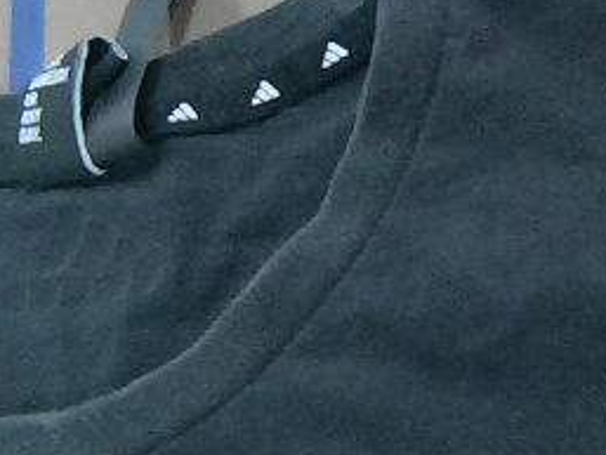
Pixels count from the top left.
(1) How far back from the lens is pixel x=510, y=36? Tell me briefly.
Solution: From where the picture was taken, pixel x=510, y=36 is about 9.1 inches away.
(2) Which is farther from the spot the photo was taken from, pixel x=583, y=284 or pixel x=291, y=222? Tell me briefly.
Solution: Between pixel x=583, y=284 and pixel x=291, y=222, the greater distance from the camera belongs to pixel x=291, y=222.
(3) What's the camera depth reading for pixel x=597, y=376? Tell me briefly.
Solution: Looking through the camera, pixel x=597, y=376 is about 8.0 inches away.
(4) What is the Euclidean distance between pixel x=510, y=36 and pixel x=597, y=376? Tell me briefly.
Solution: The Euclidean distance from pixel x=510, y=36 to pixel x=597, y=376 measures 3.0 inches.
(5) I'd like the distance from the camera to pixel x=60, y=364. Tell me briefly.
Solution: Seen from the camera, pixel x=60, y=364 lies at a depth of 10.0 inches.
